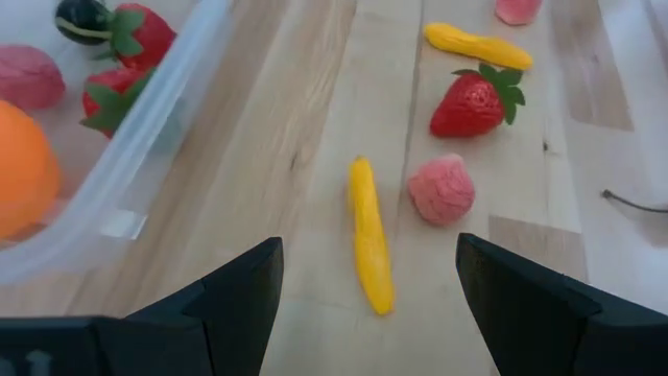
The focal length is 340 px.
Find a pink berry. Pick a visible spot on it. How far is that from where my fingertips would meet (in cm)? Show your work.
Where the fingertips would meet: at (368, 250), depth ≈ 11.0 cm
Pink berry: at (440, 188), depth ≈ 14.3 cm
Forward = object depth - fingertip depth = 14.3 - 11.0 = 3.3 cm
Right of the fingertips ≈ 3.4 cm
Down from the fingertips ≈ -2.0 cm
Distance = sqrt(forward^2 + right^2 + down^2) = sqrt(3.3^2 + 3.4^2 + (-2.0)^2) = 5.1 cm
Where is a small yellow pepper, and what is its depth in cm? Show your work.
Position in the image: (370, 235)
Edge pixels: (358, 157), (380, 315)
Size in pixels = sqrt((380 - 358)^2 + (315 - 157)^2) = 160 px
Real size ≈ 6.9 cm
Distance = focal length * real size / size in pixels = 340 * 6.9 / 160 = 14.7 cm
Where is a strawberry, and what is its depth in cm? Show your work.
Position in the image: (475, 101)
Edge pixels: (443, 100), (524, 100)
Size in pixels = 524 - 443 = 81 px
Real size ≈ 3.8 cm
Distance = focal length * real size / size in pixels = 340 * 3.8 / 81 = 16.0 cm
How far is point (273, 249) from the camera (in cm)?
9.5
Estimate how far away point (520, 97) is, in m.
0.161
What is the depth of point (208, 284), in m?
0.072
